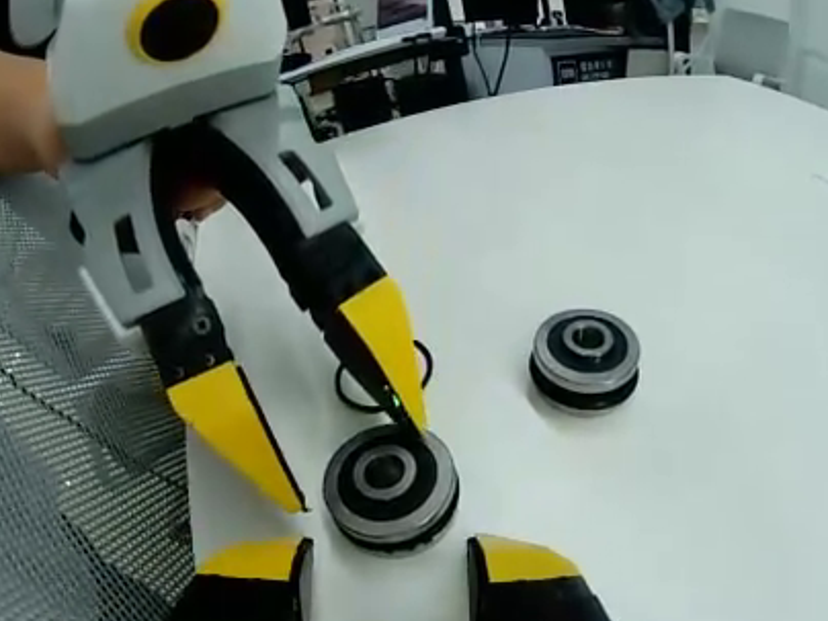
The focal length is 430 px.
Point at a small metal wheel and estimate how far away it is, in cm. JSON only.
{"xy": [390, 478], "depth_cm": 12.4}
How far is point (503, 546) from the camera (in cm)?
9.2
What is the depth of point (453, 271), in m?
0.234
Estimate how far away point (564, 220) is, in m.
0.251
